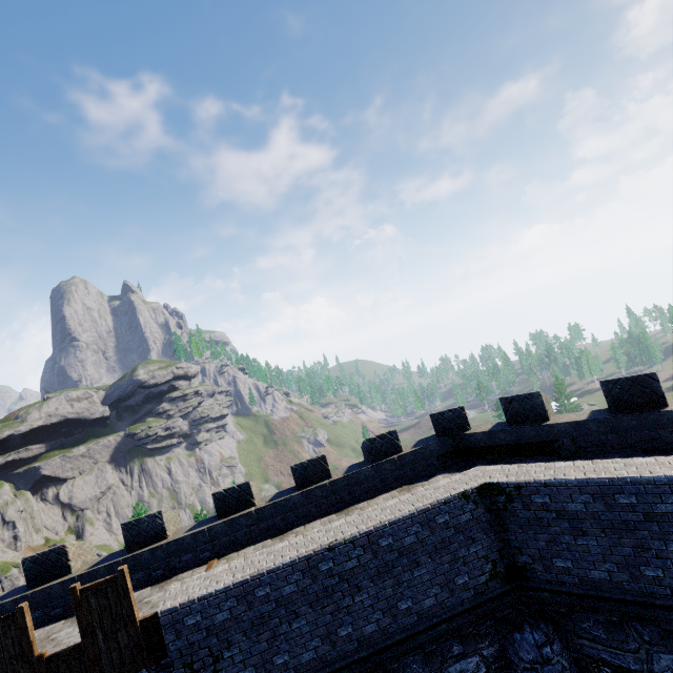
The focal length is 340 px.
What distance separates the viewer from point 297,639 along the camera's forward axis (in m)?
7.62

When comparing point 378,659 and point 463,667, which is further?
point 463,667

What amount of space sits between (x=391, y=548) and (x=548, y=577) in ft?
12.4

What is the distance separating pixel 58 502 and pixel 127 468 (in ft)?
42.9

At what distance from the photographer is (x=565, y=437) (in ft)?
35.8

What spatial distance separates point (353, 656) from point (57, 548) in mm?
9912

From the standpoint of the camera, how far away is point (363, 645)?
7789mm

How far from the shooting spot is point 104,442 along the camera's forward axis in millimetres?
77750

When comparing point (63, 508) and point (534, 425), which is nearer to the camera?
point (534, 425)

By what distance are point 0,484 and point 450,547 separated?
88451 millimetres

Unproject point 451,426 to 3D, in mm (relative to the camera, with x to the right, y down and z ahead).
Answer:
(4489, 3505, 13117)

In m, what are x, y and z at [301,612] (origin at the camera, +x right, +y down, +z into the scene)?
(-0.81, 6.32, 7.70)

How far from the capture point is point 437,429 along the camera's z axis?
43.4 feet

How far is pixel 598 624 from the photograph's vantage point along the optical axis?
26.1 ft

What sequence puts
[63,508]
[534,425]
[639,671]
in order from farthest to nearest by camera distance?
[63,508] → [534,425] → [639,671]

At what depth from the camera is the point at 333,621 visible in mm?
7766

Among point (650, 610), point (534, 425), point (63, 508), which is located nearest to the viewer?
point (650, 610)

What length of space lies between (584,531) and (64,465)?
93.5 metres

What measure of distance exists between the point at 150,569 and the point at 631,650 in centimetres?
1313

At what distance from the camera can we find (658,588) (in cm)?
685

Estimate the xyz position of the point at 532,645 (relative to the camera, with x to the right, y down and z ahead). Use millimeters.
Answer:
(4749, 7474, 8148)

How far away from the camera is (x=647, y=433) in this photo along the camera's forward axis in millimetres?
9742

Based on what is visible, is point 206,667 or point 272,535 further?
point 272,535
